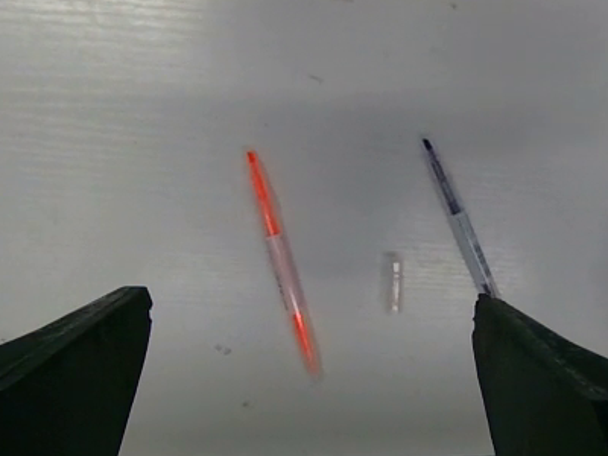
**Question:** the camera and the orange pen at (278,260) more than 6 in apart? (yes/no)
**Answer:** yes

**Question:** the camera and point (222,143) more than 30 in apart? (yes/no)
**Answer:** no

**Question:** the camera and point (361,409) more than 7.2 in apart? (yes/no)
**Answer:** yes

